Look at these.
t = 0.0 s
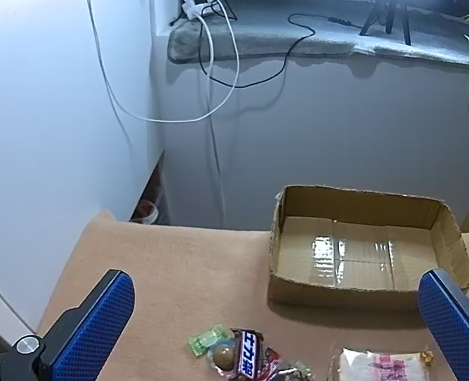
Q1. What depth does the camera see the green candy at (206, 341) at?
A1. 36 cm

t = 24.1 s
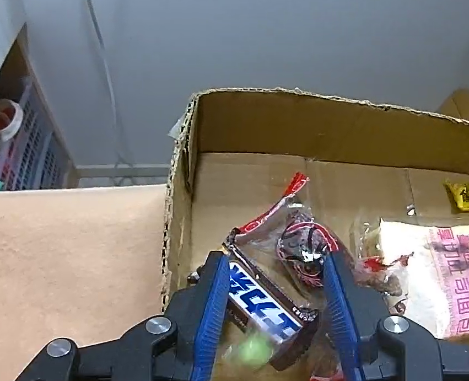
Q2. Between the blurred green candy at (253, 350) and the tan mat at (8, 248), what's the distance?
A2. 17 cm

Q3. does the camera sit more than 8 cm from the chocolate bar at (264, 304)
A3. yes

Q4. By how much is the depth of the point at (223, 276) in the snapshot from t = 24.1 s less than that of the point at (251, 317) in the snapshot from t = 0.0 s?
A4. 28 cm

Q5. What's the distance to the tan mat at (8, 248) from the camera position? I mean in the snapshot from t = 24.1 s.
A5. 19 cm

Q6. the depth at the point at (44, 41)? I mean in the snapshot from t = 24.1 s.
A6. 51 cm

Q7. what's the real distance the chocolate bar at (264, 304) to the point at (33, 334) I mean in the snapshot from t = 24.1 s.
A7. 14 cm

